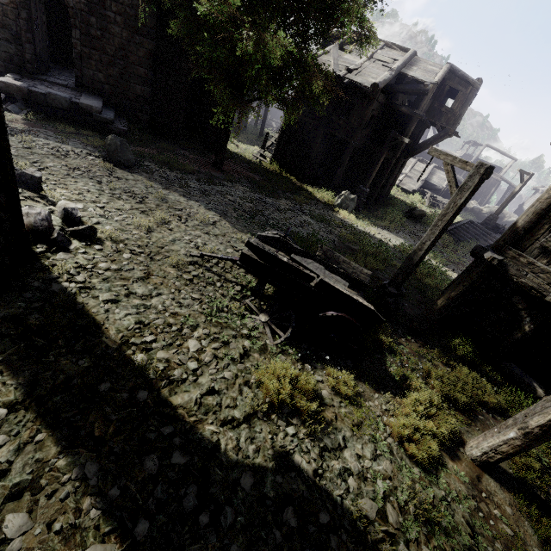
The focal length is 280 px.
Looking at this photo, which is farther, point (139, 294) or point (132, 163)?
point (132, 163)

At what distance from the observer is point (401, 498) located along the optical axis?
361 cm

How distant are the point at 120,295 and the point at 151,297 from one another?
0.50m

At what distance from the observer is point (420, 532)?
3.39m

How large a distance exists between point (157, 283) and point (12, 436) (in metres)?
3.02

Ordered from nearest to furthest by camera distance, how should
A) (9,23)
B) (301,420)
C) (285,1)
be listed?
(301,420)
(285,1)
(9,23)

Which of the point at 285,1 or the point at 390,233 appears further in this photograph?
the point at 390,233

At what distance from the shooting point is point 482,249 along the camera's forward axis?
6.51 meters

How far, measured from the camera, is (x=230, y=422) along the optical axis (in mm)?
3568

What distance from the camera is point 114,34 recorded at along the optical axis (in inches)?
508

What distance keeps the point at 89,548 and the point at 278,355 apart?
317 centimetres

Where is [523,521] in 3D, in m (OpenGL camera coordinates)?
(3.73, -3.70, -4.15)

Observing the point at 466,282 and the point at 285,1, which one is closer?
the point at 466,282

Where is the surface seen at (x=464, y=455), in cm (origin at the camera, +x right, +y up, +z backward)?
(327, -313, -477)

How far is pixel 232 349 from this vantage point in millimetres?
4645

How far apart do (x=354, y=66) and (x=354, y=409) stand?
19.7m

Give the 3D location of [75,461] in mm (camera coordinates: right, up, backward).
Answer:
(-1917, -1777, -2639)

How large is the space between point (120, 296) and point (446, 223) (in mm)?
7202

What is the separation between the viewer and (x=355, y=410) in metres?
4.54

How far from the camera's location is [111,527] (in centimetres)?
235

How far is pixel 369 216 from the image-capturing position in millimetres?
19703

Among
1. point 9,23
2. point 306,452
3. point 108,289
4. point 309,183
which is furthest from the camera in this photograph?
point 309,183

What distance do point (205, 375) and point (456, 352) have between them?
7.25 meters
